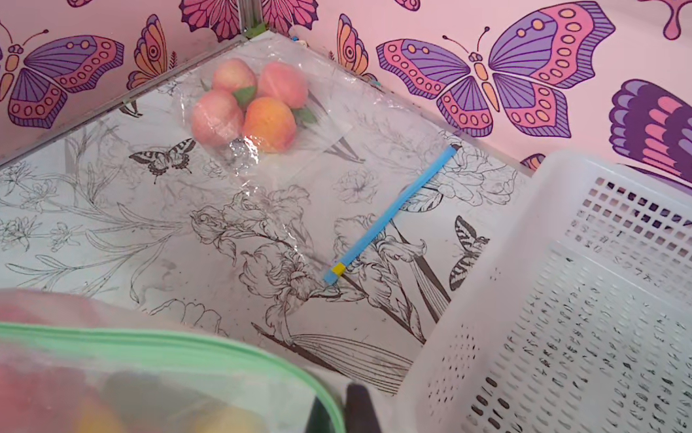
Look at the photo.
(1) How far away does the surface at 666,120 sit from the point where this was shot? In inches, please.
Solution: 18.9 inches
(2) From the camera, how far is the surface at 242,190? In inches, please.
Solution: 21.9 inches
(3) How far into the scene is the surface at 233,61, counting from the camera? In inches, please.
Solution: 23.9 inches
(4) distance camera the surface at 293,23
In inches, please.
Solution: 31.0 inches
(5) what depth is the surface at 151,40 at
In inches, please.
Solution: 28.2 inches
